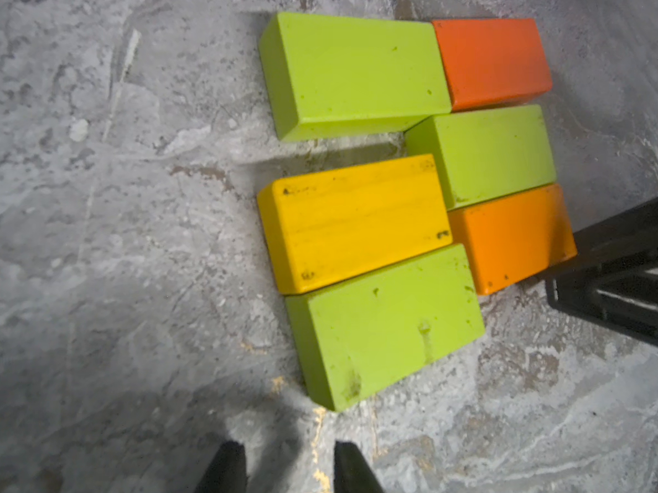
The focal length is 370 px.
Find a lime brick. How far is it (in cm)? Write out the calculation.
Pixel: (491, 151)
Endpoints: (470, 112), (491, 199)
Size in pixels = sqrt((491 - 470)^2 + (199 - 112)^2) = 89 px
Physical size ≈ 2.8 cm
Depth = focal length * physical size / size in pixels = 370 * 2.8 / 89 = 11.6 cm
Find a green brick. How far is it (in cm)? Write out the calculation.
Pixel: (381, 324)
Endpoints: (370, 272), (403, 377)
Size in pixels = sqrt((403 - 370)^2 + (377 - 272)^2) = 110 px
Physical size ≈ 2.9 cm
Depth = focal length * physical size / size in pixels = 370 * 2.9 / 110 = 9.8 cm
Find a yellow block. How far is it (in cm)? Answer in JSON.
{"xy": [351, 220], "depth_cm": 10.1}
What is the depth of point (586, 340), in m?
0.16
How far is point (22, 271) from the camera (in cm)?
8.2
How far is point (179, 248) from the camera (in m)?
0.10
